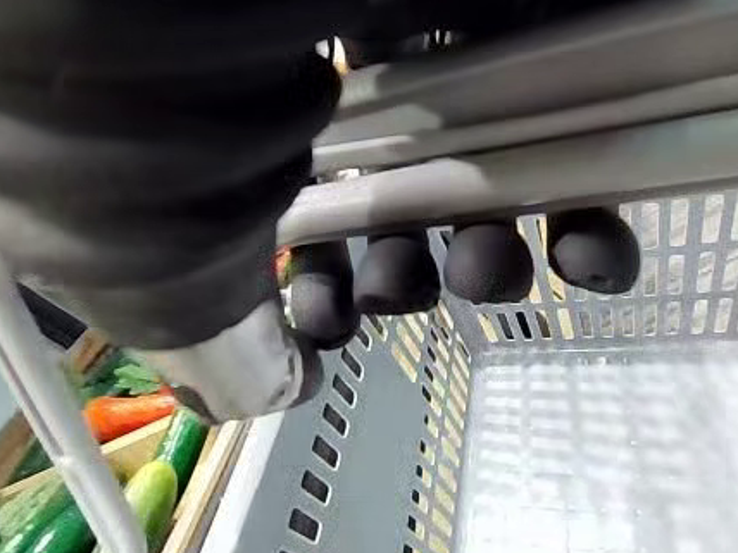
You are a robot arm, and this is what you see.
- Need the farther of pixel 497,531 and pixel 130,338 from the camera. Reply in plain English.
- Of pixel 497,531 and pixel 130,338, the more remote from the camera is pixel 497,531.
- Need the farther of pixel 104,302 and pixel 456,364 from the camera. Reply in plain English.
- Of pixel 104,302 and pixel 456,364, the more remote from the camera is pixel 456,364.
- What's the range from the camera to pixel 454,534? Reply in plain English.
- The distance between the lens and pixel 454,534 is 0.308 m.
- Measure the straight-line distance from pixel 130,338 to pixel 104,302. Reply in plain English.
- The actual distance between pixel 130,338 and pixel 104,302 is close to 0.010 m.
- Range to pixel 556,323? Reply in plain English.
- The range from the camera to pixel 556,323 is 0.347 m.
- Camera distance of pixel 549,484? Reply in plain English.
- Pixel 549,484 appears at a camera distance of 0.312 m.
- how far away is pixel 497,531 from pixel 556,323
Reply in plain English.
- The vector from pixel 556,323 to pixel 497,531 has a length of 0.135 m.
